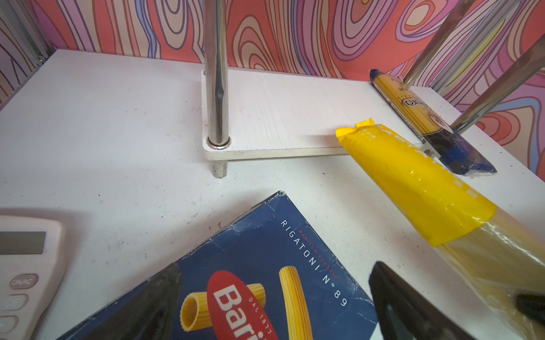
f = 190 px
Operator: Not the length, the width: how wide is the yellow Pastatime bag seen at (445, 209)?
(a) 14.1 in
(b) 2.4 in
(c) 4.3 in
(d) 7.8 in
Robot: b
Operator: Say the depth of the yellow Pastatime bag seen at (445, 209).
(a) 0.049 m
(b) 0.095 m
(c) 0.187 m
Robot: c
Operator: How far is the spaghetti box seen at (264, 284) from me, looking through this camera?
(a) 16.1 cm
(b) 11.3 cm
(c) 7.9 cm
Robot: a
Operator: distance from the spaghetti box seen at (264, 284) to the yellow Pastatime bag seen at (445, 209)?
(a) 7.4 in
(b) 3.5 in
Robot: a
